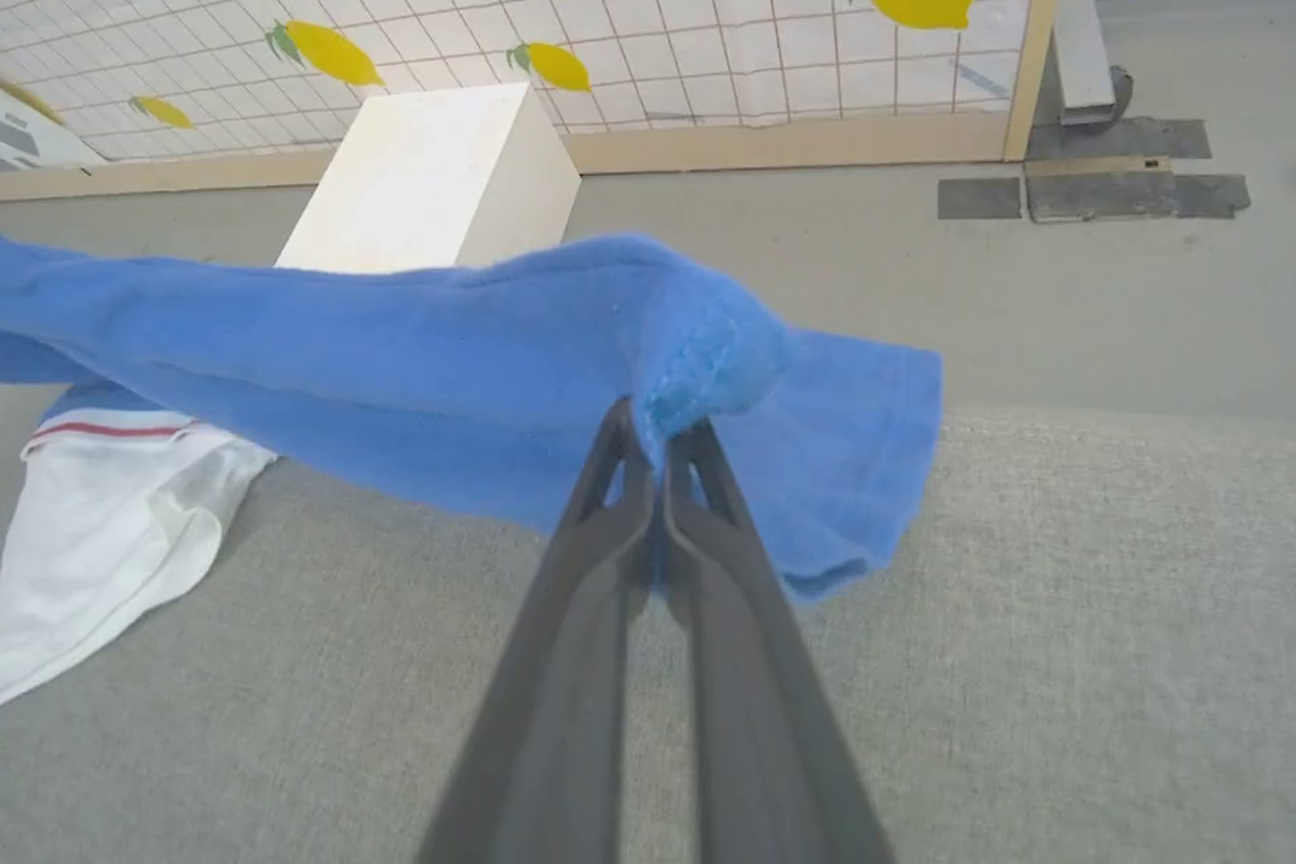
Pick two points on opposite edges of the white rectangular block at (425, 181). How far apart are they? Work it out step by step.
Actual span ≈ 28.3 cm
Edge pixels: (312, 195), (571, 163)
Span in the image = √((571 − 312)² + (195 − 163)²) = 261 px
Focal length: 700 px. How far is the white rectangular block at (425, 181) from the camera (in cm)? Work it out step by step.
Depth = focal length × actual span ÷ span in the image = 700 × 28.3 ÷ 261 = 75.9 cm
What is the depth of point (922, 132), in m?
0.662
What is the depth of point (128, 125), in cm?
97.4
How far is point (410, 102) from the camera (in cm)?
78.1
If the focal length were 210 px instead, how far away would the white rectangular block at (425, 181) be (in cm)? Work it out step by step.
Depth = focal length × actual span ÷ span in the image = 210 × 28.3 ÷ 261 = 22.8 cm
